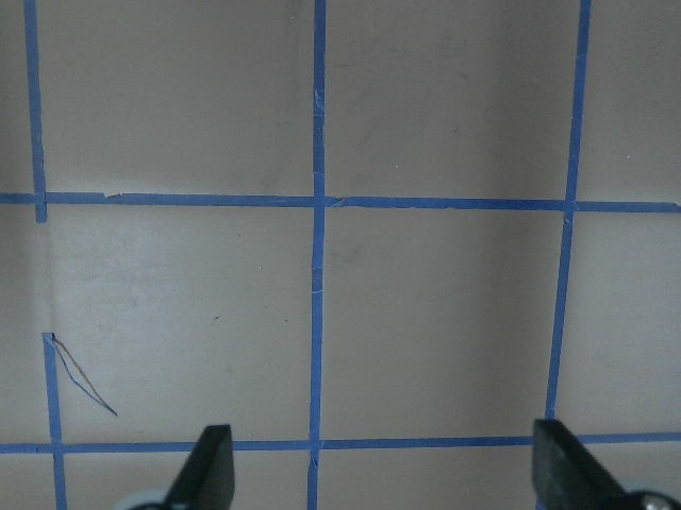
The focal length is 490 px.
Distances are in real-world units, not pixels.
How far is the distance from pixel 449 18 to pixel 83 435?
0.512m

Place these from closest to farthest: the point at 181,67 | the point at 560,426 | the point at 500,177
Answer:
the point at 560,426 → the point at 181,67 → the point at 500,177

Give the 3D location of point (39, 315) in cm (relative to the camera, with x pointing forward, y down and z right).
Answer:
(45.0, 5.5, -27.6)

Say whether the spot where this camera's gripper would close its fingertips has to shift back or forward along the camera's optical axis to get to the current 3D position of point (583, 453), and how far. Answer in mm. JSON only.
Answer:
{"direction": "back", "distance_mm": 38}

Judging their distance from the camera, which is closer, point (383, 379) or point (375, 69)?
point (375, 69)

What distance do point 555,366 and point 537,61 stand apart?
0.293 meters

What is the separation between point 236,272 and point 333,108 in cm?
17.2

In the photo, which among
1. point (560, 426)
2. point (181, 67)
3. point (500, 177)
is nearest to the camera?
point (560, 426)

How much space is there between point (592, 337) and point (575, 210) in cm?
12.9

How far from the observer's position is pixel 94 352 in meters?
0.459

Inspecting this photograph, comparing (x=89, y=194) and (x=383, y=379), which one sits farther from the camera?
(x=383, y=379)

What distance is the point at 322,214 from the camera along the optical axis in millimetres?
454

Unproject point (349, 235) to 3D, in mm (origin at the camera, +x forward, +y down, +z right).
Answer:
(459, -18, 6)

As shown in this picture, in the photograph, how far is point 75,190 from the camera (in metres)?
0.435

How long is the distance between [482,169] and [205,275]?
27.3cm

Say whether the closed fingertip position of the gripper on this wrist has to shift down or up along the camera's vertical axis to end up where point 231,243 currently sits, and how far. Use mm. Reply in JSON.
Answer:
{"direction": "up", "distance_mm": 68}

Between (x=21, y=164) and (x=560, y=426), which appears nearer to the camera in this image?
(x=560, y=426)

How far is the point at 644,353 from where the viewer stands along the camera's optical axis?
49.9 centimetres

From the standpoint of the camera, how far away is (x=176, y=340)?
46.2 cm

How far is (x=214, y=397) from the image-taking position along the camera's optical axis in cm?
47.4

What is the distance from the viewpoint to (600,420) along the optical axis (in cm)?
50.7

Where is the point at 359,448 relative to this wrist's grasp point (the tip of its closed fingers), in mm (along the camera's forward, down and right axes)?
(333, 136, 5)

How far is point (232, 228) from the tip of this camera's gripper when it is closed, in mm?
321

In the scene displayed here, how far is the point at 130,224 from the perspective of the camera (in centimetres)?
44.3

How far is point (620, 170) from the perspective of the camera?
46.7cm

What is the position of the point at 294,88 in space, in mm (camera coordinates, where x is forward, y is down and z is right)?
(435, -146, -43)

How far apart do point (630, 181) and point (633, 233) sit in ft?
0.166
